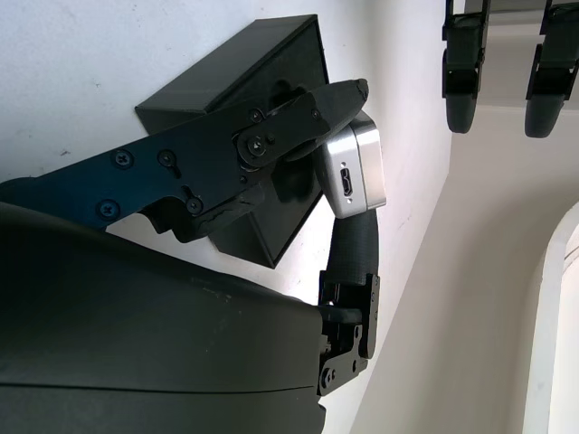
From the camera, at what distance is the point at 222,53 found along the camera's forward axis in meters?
0.160

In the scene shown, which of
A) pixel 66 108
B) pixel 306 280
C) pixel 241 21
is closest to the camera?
pixel 66 108

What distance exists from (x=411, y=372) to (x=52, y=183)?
74.8 cm

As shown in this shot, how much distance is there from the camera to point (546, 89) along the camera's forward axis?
22.1 centimetres

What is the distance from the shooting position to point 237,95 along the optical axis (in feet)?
0.436

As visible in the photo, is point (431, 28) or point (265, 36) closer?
point (265, 36)

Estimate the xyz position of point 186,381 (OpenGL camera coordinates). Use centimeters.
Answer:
(-2.0, -3.0, -6.5)

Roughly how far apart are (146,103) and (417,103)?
0.467 metres

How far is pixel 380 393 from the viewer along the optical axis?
2.208 ft

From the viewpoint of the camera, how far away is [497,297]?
756 mm

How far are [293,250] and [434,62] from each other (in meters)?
0.444

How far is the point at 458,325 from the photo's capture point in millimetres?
733

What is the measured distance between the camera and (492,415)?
632mm

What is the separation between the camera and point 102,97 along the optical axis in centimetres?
12.9

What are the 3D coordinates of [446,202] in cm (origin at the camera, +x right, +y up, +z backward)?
(38.1, 4.0, -90.3)

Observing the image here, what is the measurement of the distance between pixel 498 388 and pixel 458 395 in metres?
0.076

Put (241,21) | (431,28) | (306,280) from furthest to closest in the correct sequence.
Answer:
1. (431,28)
2. (306,280)
3. (241,21)

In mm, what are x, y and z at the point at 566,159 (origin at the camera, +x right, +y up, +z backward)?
(720, 156, -939)

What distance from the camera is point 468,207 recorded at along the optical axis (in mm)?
889

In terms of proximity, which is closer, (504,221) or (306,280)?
(306,280)

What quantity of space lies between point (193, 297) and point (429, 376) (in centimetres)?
73.7

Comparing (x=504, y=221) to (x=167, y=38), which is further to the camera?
(x=504, y=221)

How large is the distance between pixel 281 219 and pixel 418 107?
430 millimetres
